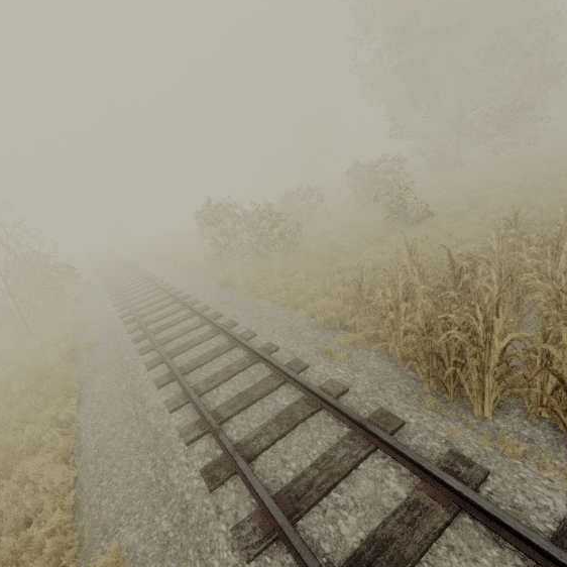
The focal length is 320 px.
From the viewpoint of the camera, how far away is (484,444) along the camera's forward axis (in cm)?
388

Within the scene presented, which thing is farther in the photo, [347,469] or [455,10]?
[455,10]

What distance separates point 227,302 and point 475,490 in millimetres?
8451

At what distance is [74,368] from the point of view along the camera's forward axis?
29.7 ft

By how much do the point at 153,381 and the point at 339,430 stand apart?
4.29 meters

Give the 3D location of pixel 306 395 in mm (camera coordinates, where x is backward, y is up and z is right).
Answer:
(-5292, -1838, 357)

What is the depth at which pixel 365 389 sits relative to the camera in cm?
519

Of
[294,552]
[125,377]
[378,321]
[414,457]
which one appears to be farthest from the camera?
[125,377]

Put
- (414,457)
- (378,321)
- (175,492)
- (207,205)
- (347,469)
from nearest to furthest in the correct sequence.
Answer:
(414,457), (347,469), (175,492), (378,321), (207,205)

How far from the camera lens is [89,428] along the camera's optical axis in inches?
249

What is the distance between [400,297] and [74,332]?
12.4 meters

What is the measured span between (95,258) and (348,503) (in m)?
35.0

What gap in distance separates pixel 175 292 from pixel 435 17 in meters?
26.4

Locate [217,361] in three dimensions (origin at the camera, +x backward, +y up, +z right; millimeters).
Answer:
(-7125, -1744, -1489)

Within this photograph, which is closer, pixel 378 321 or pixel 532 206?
pixel 378 321

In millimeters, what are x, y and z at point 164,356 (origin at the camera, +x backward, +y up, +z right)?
(-7463, -1722, -2806)

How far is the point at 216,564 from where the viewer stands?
3333mm

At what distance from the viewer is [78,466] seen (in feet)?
18.4

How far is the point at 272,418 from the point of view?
16.4ft

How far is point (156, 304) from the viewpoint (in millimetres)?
12307

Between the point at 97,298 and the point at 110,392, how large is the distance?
10910 millimetres
